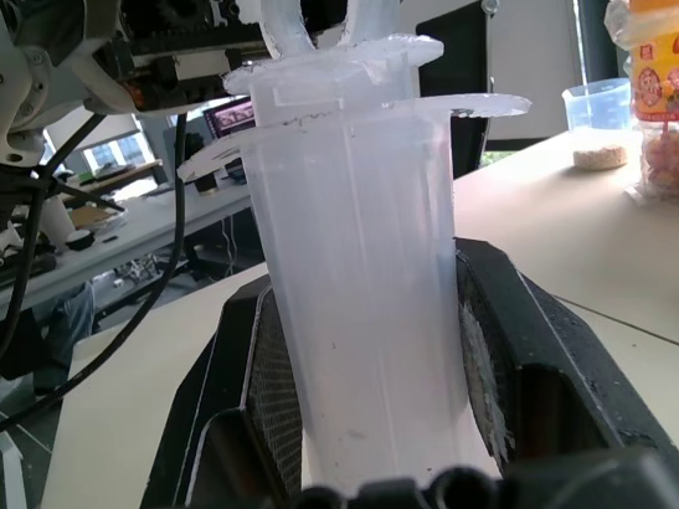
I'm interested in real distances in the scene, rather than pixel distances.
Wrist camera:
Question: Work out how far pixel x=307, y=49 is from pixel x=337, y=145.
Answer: about 2.0 centimeters

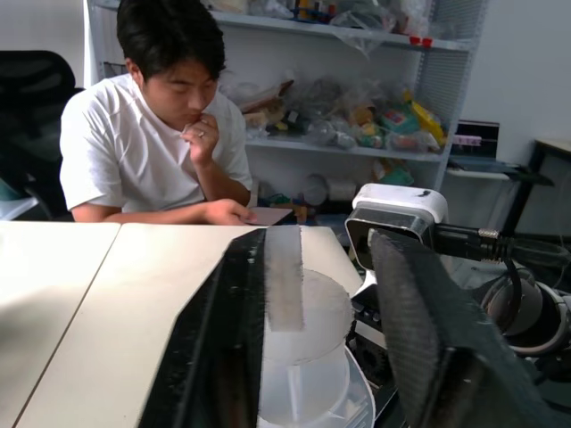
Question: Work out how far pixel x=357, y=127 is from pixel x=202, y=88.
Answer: about 100.4 centimeters

